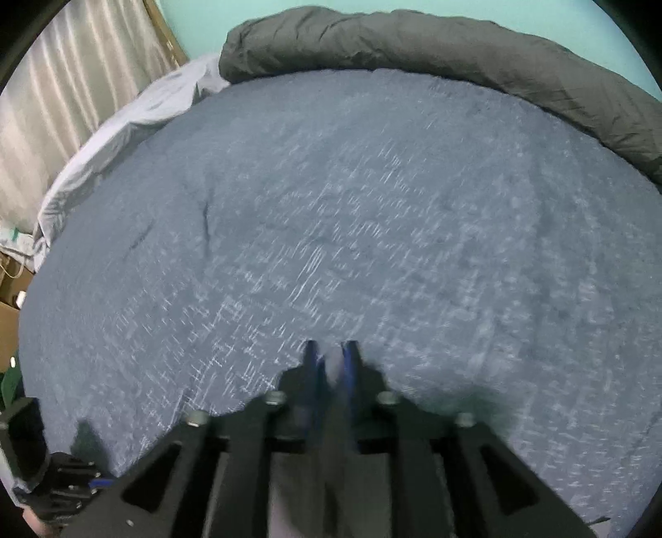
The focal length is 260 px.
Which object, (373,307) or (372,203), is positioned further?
(372,203)

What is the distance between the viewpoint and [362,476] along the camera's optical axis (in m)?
0.110

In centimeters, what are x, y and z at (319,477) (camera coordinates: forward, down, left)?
(11.3, 11.3, 0.6)

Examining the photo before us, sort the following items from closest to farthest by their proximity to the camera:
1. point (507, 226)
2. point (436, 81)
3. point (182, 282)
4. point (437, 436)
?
1. point (437, 436)
2. point (507, 226)
3. point (182, 282)
4. point (436, 81)

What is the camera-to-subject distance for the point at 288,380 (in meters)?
0.092

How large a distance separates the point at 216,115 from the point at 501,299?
0.653 m

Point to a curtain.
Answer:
[62,82]

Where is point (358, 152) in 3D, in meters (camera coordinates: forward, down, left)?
(0.261, -0.145, -0.033)

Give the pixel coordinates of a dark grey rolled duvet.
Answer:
[454, 53]

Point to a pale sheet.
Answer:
(136, 124)

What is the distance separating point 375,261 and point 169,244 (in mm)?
228

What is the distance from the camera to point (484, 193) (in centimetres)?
20.1

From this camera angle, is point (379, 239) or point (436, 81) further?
point (436, 81)

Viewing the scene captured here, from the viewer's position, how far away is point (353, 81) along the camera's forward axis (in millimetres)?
419

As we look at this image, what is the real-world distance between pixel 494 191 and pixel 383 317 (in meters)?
0.175

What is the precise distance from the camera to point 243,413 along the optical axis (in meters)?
0.069

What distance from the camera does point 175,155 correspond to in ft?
1.294

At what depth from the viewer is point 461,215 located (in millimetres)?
192

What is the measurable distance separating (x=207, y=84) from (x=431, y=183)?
96.5 centimetres

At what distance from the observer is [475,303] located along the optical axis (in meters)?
0.151
